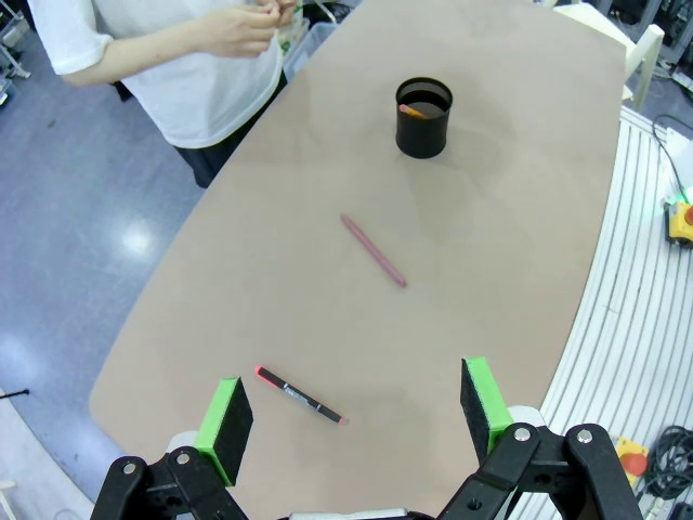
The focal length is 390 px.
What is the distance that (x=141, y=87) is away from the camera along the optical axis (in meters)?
0.62

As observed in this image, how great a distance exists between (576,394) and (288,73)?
5.926 ft

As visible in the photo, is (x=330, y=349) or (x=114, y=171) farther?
(x=114, y=171)

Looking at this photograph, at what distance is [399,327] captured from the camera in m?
0.52

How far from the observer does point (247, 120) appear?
32.11 inches

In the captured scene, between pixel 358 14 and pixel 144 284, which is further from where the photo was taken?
pixel 144 284

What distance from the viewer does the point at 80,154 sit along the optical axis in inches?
79.68

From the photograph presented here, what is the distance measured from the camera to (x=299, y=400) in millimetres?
505

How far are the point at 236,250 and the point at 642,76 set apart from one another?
1.35 meters

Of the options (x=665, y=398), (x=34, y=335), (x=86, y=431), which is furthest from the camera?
(x=34, y=335)

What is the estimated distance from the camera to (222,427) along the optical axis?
125 mm

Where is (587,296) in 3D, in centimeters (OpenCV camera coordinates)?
(44.0, 5.4, 62.9)

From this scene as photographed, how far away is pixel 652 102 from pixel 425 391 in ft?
7.64

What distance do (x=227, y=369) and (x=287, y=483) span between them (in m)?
0.18

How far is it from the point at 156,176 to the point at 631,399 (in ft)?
7.01

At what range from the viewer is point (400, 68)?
2.192 ft

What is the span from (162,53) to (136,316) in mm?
423

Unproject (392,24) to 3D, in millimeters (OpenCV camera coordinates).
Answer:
(93, -509, 713)

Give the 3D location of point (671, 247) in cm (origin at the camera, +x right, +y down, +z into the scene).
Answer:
(68.4, -4.1, 62.8)

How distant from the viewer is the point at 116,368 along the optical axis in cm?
54.8

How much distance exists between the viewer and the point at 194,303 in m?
0.57

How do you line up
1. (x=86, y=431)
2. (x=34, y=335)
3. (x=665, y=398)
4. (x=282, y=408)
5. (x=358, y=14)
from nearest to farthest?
(x=282, y=408), (x=665, y=398), (x=358, y=14), (x=86, y=431), (x=34, y=335)

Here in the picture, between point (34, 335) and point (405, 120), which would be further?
point (34, 335)
